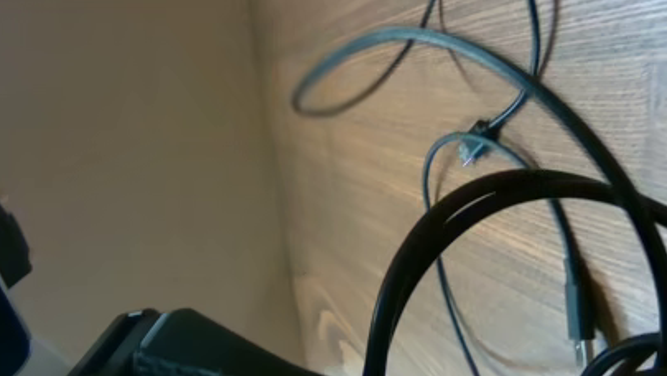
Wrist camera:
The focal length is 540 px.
| camera range to the surface at 35,126 | 0.668m |
| Distance (the surface at 35,126, the surface at 132,188) | 0.131m |
| distance from the surface at 450,352 to the surface at 71,208 | 0.532m |
| point-to-point distance the surface at 53,269–the surface at 79,5 | 0.327m |
| the surface at 79,5 depth from viewpoint | 0.665m |
